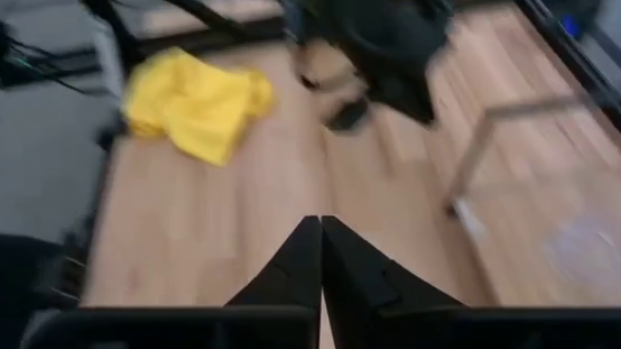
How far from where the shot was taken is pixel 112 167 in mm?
546

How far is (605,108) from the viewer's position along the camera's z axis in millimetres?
529

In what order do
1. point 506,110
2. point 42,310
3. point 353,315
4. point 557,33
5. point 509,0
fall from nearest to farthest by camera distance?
point 353,315 → point 42,310 → point 506,110 → point 557,33 → point 509,0

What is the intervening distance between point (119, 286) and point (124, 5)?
500 mm

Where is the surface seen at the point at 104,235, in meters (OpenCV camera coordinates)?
(-0.281, 0.083, 0.481)

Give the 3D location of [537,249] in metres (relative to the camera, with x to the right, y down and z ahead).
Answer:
(0.231, 0.076, 0.382)

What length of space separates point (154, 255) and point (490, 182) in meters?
0.444

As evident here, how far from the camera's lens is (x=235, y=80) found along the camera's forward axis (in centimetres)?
59.6

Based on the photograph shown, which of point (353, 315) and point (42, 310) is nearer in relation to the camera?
point (353, 315)

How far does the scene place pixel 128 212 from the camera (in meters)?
0.498

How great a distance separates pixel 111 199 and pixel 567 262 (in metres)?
0.565

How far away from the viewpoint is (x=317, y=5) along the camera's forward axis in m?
0.274

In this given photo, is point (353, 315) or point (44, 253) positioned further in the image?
point (44, 253)

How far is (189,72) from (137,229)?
0.272 meters

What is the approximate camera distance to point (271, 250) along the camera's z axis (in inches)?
17.79

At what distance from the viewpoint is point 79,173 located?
0.609 m

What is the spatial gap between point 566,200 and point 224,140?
438mm

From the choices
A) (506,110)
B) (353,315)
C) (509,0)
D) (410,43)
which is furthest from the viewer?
(509,0)

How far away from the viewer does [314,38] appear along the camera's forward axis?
26.70 inches

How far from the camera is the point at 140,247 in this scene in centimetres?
46.7

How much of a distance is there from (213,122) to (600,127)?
55.2 centimetres

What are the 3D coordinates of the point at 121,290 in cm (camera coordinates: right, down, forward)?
(-23.3, 14.2, 43.6)

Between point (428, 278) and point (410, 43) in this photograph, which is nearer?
point (410, 43)
